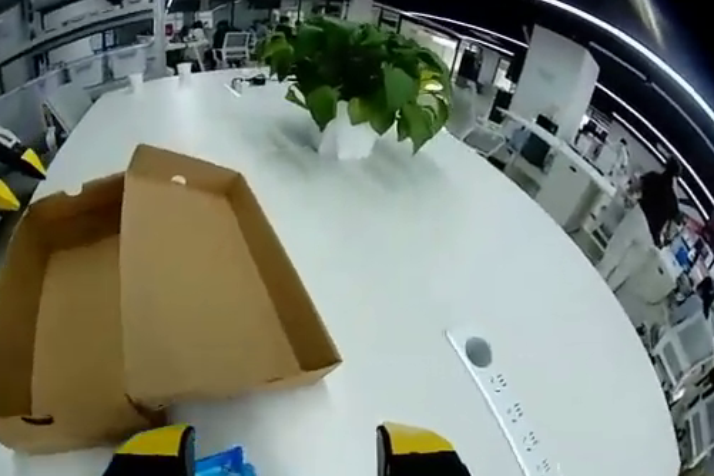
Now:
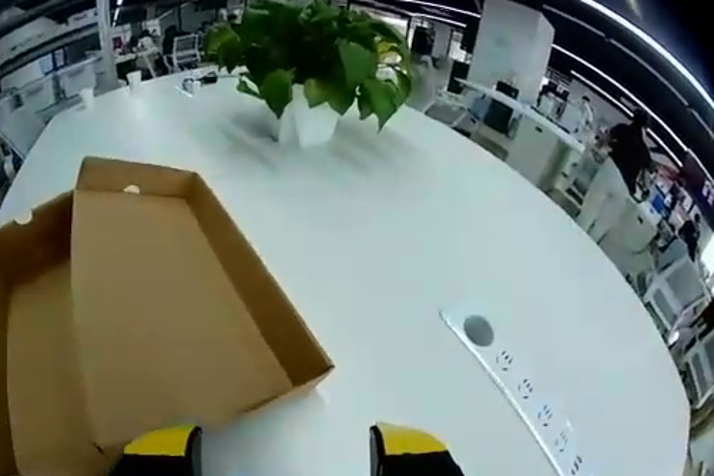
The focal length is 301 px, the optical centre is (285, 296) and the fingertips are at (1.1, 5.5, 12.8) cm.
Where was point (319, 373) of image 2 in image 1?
[327, 364]
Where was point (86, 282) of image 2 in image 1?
[132, 260]
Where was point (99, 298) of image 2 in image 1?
[145, 273]
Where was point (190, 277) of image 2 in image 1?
[225, 266]
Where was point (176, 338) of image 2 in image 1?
[207, 317]
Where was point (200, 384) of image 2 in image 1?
[223, 357]
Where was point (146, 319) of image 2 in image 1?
[184, 298]
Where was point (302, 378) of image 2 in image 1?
[311, 366]
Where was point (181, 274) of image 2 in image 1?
[217, 263]
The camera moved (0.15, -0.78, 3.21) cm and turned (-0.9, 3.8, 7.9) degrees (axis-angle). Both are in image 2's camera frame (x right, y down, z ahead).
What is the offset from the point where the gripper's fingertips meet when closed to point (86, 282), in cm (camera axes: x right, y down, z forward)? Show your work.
In image 1: (132, 260)
Lens distortion: too large to triangulate
Depth ≈ 19.0 cm
Right of the camera ≈ -14.9 cm
Down from the camera ≈ -1.0 cm
From the fingertips = (right, down, depth) - fingertips = (-14.9, -1.0, 19.0) - (1.1, 5.5, 12.8) = (-16.0, -6.5, 6.2) cm
Between the fingers? no
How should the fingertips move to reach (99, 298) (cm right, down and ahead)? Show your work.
In image 1: (145, 273)
Lens distortion: too large to triangulate
Depth ≈ 18.8 cm
Right of the camera ≈ -13.5 cm
Down from the camera ≈ 0.1 cm
From the fingertips = (right, down, depth) - fingertips = (-13.5, 0.1, 18.8) - (1.1, 5.5, 12.8) = (-14.6, -5.4, 6.0) cm
Between the fingers? no
